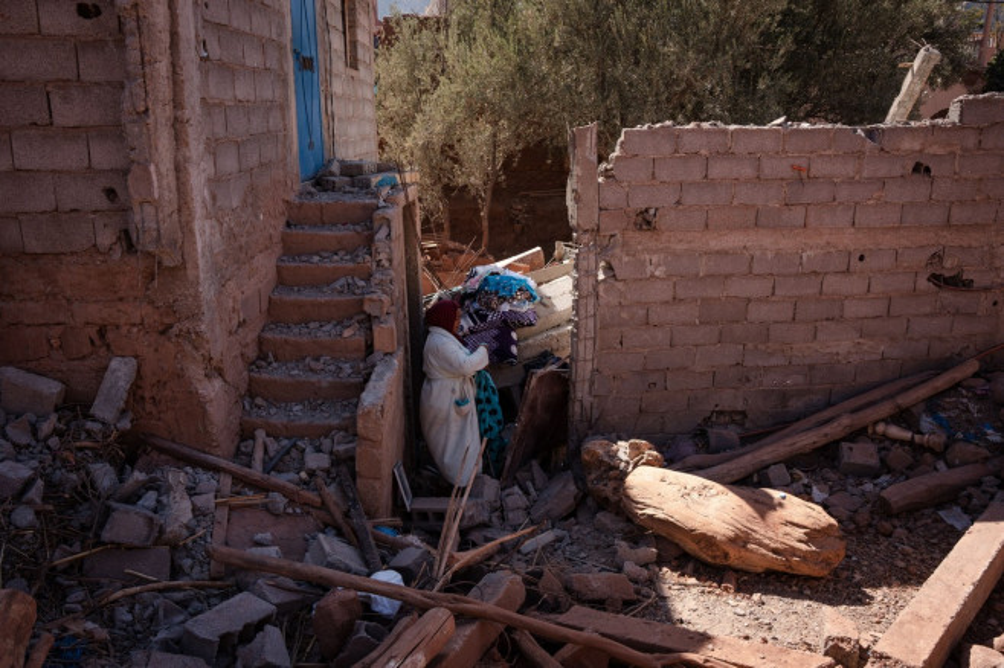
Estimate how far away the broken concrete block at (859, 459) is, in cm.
577.7
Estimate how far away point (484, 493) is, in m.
5.812
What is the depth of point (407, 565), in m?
4.195
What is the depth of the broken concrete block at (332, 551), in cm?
426.2
